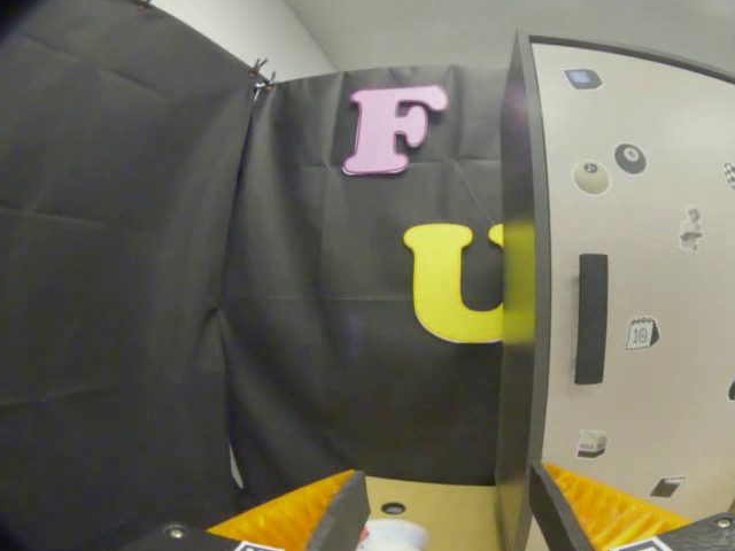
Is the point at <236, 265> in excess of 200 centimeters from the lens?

nope

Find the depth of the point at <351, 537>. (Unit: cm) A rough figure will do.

Roughly 11 centimeters from the viewpoint.

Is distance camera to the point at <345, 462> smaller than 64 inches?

yep

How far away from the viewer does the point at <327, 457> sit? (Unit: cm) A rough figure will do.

The point at <327, 457> sits about 93 centimeters away.

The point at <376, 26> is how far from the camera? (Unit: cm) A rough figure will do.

Roughly 211 centimeters from the viewpoint.

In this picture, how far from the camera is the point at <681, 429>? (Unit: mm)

293 millimeters or so.

